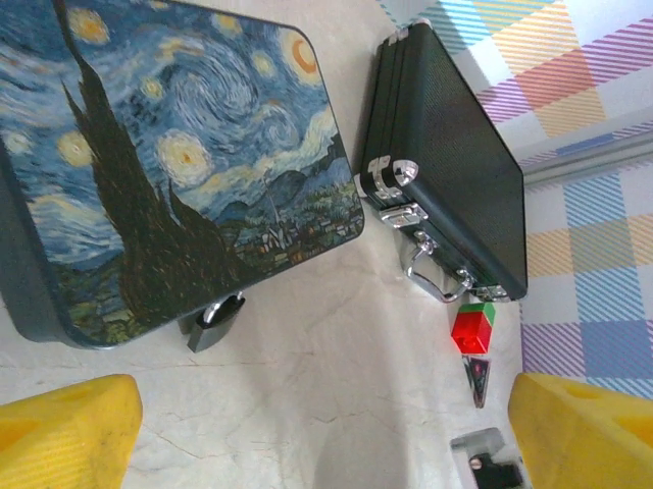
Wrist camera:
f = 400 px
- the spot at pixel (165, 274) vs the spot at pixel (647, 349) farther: spot at pixel (647, 349)
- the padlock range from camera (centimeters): 21
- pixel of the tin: (185, 174)
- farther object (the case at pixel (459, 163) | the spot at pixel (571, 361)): spot at pixel (571, 361)
